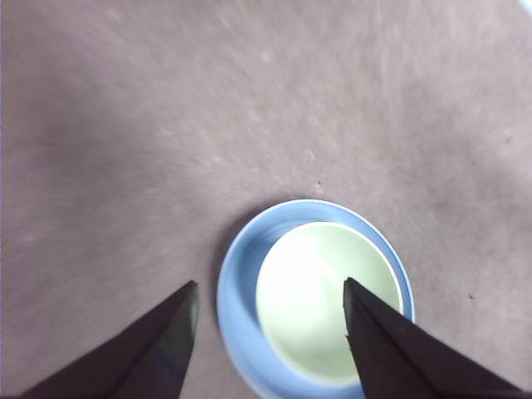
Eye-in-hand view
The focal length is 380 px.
[request] How far should the end effector advance along its axis to be level with the bowl at column 270, row 370 (centimeters)?
[reply] 15.9 centimetres
[request] If the end effector should aim straight at the bowl at column 270, row 370, what in-plane move is needed (centimeters)?
[reply] left by 0.3 centimetres, down by 19.0 centimetres
